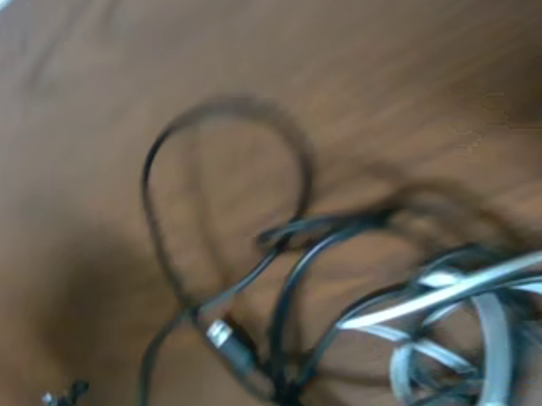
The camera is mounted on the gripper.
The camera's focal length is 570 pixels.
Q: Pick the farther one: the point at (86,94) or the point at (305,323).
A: The point at (86,94) is the more distant one.
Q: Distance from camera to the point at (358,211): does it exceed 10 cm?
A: yes
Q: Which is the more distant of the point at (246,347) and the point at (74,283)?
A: The point at (74,283), by depth.
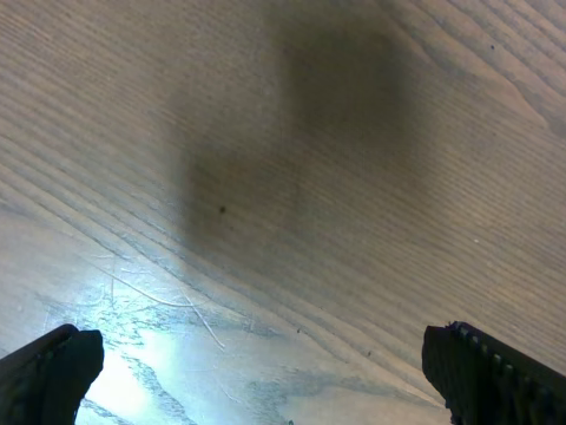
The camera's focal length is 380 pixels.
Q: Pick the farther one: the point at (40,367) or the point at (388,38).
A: The point at (388,38) is the more distant one.
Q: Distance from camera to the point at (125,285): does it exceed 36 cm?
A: no
